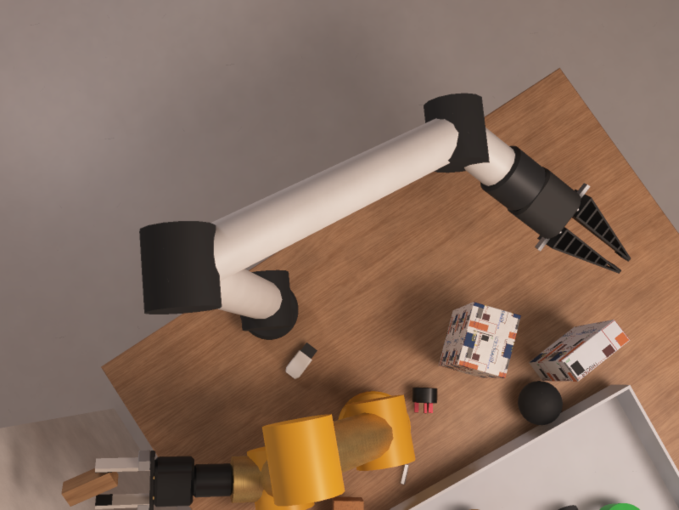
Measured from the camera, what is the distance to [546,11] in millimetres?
2361

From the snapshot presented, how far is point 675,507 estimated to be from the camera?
1.32 m

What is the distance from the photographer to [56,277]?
218.9 cm

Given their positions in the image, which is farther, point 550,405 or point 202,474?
point 550,405

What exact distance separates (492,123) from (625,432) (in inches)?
21.01

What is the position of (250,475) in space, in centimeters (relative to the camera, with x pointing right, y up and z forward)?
(-12.4, -30.8, 119.0)

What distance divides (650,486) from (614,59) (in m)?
1.39

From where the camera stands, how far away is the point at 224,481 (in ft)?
3.90

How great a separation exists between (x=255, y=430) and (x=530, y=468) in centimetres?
43.0

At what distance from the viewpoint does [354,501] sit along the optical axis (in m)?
1.26

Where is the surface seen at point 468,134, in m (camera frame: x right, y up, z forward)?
(0.143, 0.134, 0.946)

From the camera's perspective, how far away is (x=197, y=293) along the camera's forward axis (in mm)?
733

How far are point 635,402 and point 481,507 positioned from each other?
281 millimetres

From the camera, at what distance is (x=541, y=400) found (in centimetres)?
126.9

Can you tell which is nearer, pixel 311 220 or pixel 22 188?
pixel 311 220

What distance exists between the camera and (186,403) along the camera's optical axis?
1306 millimetres

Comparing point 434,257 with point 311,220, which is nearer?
point 311,220
